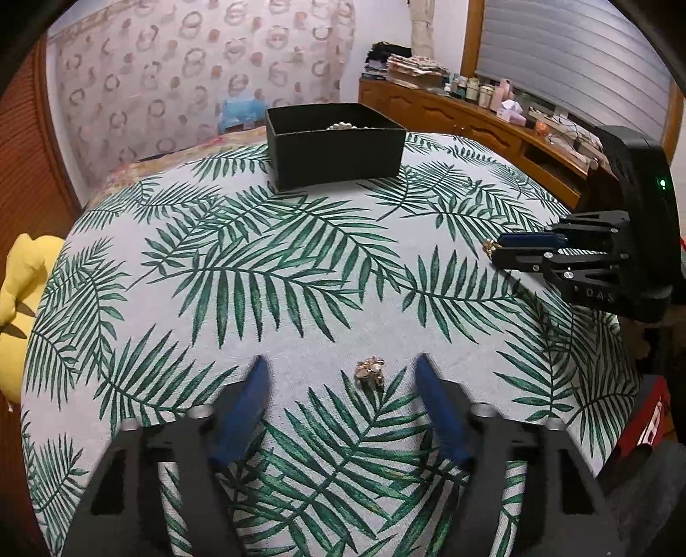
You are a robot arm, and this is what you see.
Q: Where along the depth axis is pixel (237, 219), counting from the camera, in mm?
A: It's 205 millimetres away.
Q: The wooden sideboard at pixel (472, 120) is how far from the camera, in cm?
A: Estimated at 107.0 centimetres.
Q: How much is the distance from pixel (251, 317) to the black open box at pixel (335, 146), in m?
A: About 0.167 metres.
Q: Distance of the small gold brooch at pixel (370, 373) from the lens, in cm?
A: Estimated at 12.5 centimetres.
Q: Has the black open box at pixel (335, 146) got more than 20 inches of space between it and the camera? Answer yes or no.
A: No.
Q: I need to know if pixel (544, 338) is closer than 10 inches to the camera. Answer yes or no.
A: Yes.
